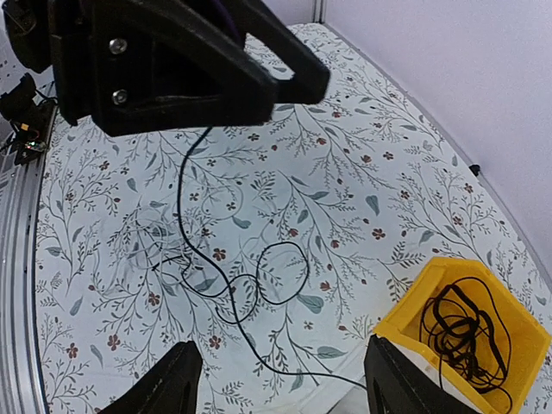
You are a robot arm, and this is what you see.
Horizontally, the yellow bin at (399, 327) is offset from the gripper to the right.
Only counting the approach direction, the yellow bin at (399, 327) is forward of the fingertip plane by 11.8 cm.
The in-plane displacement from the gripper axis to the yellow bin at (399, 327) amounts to 12.0 cm right and 13.1 cm down.
